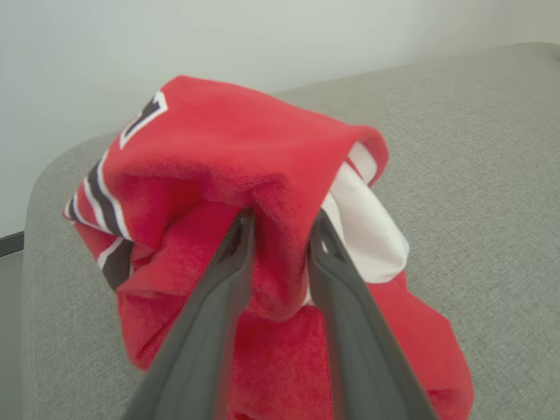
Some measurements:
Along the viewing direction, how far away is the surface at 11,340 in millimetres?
~555 mm
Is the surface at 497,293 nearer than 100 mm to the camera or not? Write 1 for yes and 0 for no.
0
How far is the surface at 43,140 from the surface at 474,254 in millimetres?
~672 mm
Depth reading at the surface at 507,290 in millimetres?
~203 mm
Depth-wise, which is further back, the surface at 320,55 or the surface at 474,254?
the surface at 320,55
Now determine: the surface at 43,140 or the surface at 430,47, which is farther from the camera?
the surface at 430,47
